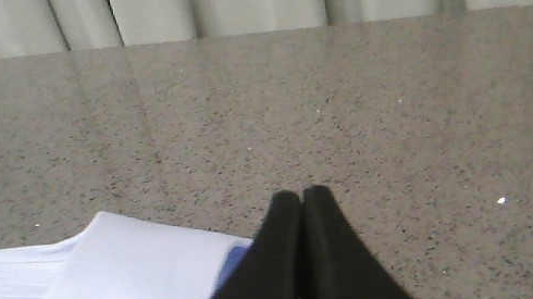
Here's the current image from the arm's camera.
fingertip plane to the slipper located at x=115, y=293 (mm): 106
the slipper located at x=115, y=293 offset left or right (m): left 0.088
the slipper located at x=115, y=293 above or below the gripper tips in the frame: below
